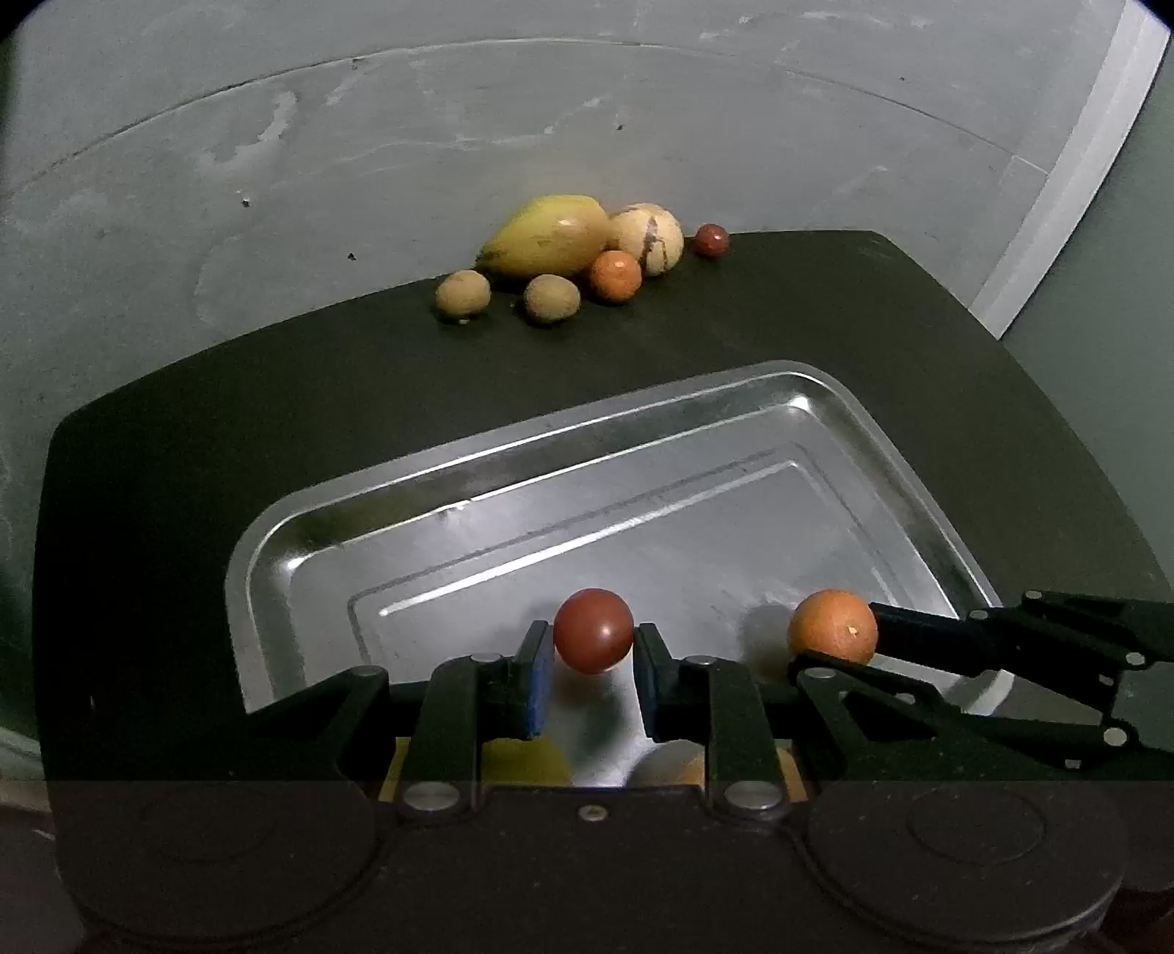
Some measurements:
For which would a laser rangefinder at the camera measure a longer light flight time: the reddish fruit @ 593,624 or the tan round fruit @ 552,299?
The tan round fruit.

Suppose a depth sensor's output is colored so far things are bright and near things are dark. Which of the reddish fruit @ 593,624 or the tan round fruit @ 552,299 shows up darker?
The reddish fruit.

